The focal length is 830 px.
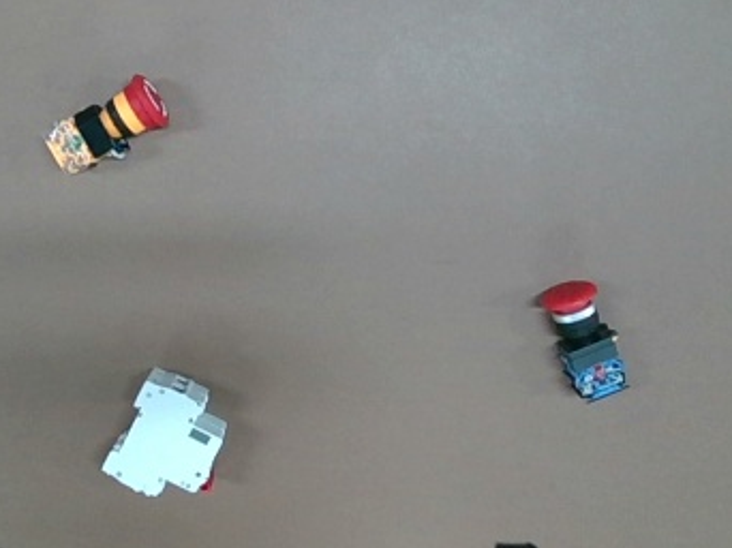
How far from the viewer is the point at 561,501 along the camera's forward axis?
62.5 cm

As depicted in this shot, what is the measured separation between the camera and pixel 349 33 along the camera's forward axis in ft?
1.822

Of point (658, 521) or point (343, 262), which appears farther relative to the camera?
point (658, 521)

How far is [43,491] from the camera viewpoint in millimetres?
596

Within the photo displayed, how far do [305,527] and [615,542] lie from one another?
23.2 centimetres

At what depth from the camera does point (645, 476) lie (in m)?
0.626

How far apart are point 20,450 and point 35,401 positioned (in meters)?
0.040

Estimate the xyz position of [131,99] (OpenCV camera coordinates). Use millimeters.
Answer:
(-151, -112, 522)

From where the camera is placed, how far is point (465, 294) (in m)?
0.593

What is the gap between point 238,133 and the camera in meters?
0.562

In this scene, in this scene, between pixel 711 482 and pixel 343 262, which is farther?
pixel 711 482

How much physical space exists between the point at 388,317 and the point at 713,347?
0.235 metres

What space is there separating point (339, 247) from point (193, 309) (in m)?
0.112

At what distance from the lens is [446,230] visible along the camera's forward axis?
584 millimetres

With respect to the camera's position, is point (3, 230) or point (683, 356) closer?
point (3, 230)

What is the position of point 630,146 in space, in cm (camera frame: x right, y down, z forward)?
(18.1, -8.8, 58.2)

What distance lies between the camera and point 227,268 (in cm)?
57.7

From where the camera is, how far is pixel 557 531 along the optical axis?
2.063 ft

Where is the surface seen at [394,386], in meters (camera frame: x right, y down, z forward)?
(0.020, 0.081, 0.601)

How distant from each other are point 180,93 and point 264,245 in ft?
0.389

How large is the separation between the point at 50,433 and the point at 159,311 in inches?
4.83
